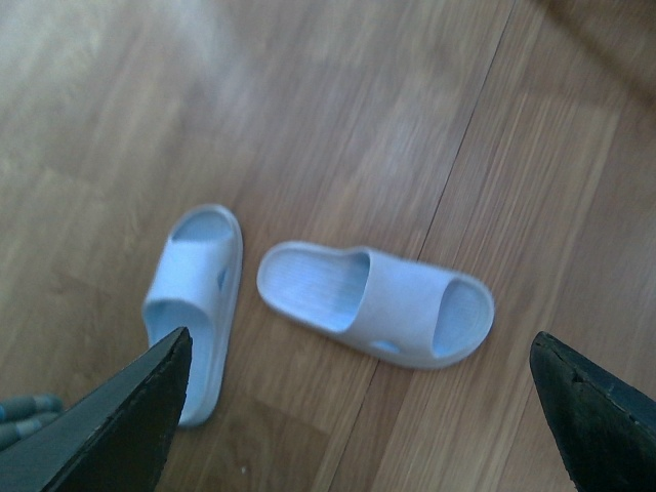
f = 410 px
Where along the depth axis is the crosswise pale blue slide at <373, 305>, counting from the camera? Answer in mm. 393 mm
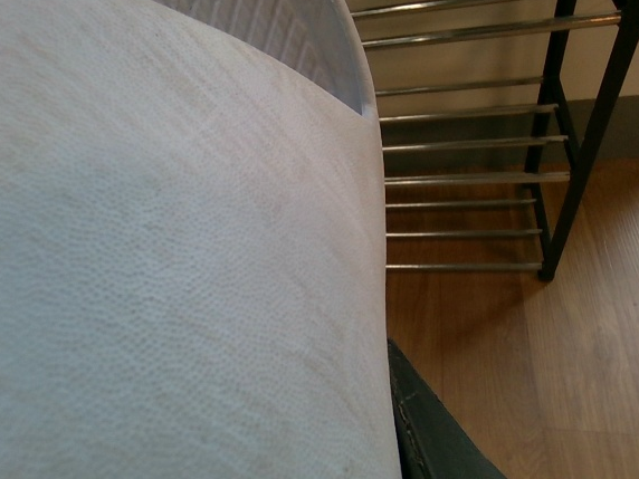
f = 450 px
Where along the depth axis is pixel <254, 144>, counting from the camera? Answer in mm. 66 mm
